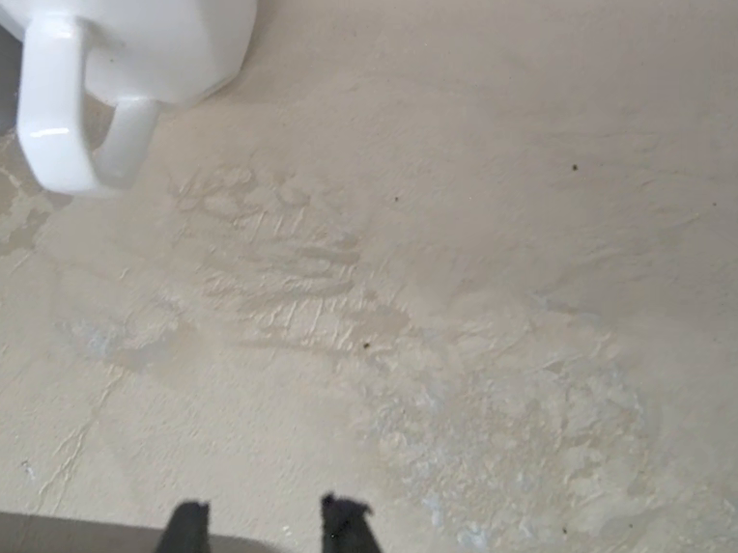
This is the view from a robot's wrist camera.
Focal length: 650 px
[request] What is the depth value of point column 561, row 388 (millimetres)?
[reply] 233 mm.
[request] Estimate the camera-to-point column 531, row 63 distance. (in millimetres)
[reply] 246 mm.
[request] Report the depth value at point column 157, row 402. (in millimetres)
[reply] 228 mm.
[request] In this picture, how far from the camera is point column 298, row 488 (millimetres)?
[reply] 227 mm.
